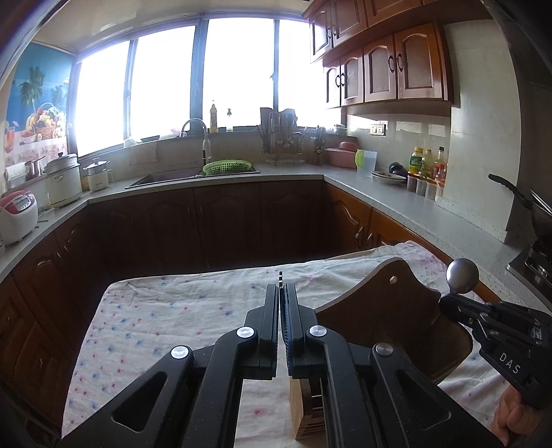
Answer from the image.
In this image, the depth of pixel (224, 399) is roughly 44 mm.
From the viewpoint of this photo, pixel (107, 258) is 1094 mm away.
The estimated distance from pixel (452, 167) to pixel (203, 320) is 1075 mm.
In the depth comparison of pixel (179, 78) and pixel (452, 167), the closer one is pixel (452, 167).
